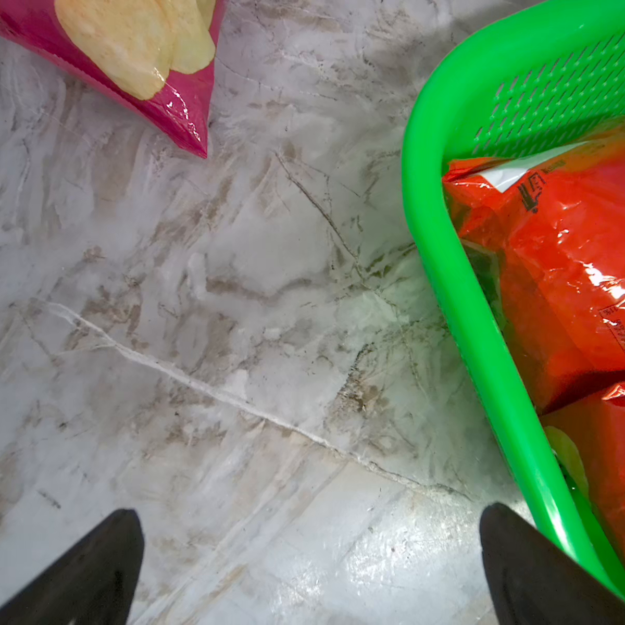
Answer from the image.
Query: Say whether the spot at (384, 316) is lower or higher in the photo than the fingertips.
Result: Higher
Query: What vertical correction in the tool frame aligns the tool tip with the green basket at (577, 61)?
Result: 117 mm up
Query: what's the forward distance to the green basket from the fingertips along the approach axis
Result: Roughly 138 mm
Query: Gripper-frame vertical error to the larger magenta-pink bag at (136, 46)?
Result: 126 mm up
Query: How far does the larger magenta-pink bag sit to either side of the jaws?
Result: 88 mm left
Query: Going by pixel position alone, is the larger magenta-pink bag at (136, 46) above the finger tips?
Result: Yes
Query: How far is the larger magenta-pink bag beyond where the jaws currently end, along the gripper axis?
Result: Roughly 158 mm
